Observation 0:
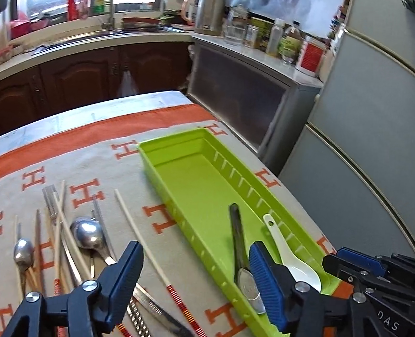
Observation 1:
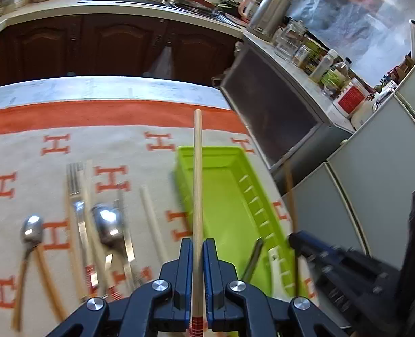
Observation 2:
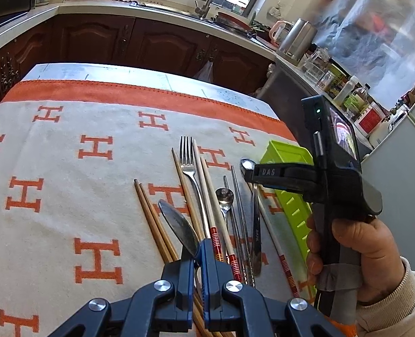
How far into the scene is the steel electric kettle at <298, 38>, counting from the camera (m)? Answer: 0.946 m
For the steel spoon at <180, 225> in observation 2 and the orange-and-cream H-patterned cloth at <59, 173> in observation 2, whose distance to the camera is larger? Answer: the orange-and-cream H-patterned cloth
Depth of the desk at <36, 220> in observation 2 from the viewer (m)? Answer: 0.152 m
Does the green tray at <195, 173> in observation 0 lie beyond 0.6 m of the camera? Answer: no
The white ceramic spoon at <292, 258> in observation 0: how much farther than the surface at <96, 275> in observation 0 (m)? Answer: 0.045 m
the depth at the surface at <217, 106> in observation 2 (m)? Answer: 0.447 m
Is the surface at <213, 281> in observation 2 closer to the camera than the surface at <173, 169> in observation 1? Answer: yes
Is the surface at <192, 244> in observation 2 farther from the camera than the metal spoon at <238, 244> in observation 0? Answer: no
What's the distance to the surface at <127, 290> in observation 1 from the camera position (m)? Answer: 0.190 m
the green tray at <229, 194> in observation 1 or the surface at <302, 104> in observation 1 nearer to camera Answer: the green tray at <229, 194> in observation 1
